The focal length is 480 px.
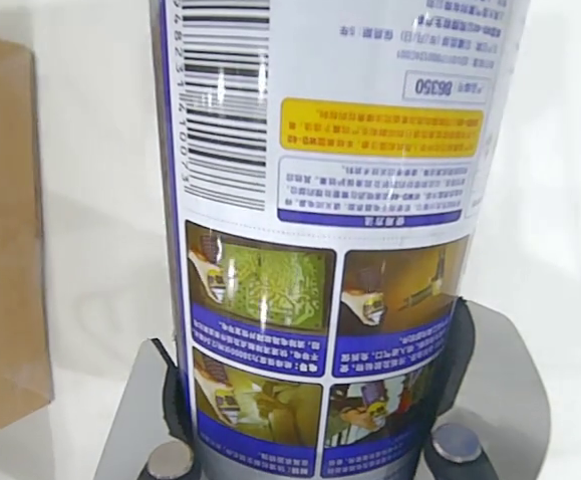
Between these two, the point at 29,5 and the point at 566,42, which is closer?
the point at 566,42

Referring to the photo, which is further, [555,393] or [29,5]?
[29,5]

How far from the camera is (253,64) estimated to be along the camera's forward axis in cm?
6.9

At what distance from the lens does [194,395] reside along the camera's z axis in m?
0.092

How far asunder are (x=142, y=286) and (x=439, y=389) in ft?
0.816

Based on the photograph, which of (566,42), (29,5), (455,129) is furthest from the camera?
(29,5)

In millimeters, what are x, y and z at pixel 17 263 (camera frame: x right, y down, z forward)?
(-165, 16, 310)

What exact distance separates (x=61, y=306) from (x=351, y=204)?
31.7 cm

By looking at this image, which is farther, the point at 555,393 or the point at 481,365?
the point at 555,393

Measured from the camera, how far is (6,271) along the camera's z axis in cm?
30.2

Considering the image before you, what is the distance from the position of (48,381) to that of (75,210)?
123 millimetres

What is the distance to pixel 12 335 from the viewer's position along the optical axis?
313 mm

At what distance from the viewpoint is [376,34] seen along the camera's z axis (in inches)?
2.59

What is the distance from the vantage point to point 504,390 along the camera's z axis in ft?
0.277

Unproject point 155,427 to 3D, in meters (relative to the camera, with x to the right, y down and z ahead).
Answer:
(-0.026, 0.036, 0.092)

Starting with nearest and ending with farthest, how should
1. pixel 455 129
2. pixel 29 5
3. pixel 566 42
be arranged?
1. pixel 455 129
2. pixel 566 42
3. pixel 29 5

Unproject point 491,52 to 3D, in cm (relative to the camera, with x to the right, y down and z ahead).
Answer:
(3.0, -2.7, 7.2)

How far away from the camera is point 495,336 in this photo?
0.093 m

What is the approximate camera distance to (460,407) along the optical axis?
0.082m

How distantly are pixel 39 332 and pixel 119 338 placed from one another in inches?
2.19

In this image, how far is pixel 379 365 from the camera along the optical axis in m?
0.081

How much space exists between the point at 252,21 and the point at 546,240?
0.197 metres

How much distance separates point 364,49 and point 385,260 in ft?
0.098
